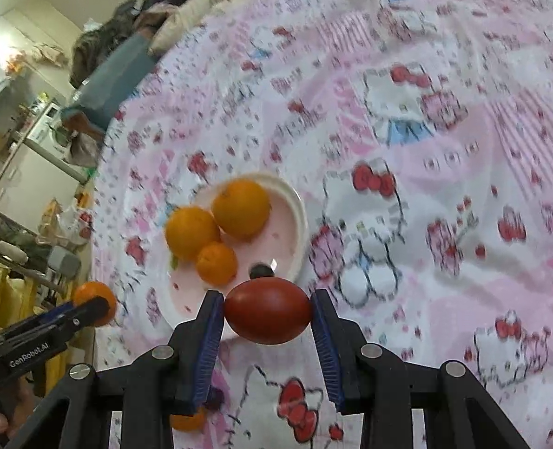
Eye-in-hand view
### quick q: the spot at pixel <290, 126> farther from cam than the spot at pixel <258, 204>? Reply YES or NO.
YES.

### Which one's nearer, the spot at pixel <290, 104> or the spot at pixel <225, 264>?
The spot at pixel <225, 264>.

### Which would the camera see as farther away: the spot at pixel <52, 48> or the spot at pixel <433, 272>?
The spot at pixel <52, 48>.

